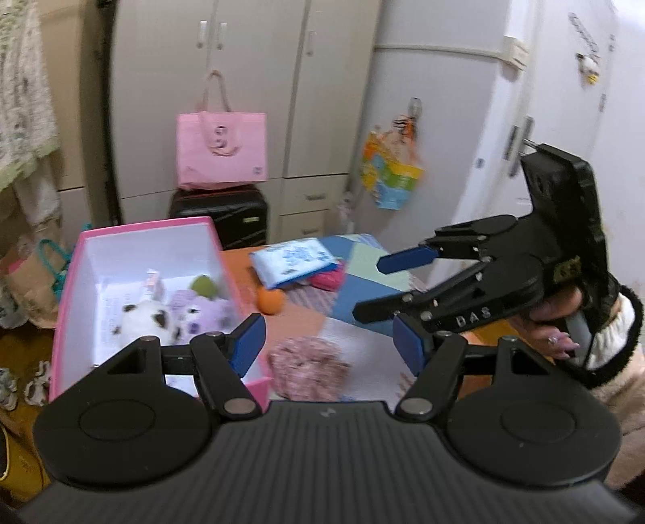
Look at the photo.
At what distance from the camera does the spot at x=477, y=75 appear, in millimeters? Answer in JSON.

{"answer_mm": 738}

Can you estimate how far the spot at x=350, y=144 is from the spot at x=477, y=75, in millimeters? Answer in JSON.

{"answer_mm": 724}

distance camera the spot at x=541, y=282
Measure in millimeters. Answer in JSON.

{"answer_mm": 145}

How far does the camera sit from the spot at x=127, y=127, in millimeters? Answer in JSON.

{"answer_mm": 820}

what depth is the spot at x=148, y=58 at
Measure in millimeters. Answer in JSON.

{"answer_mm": 727}

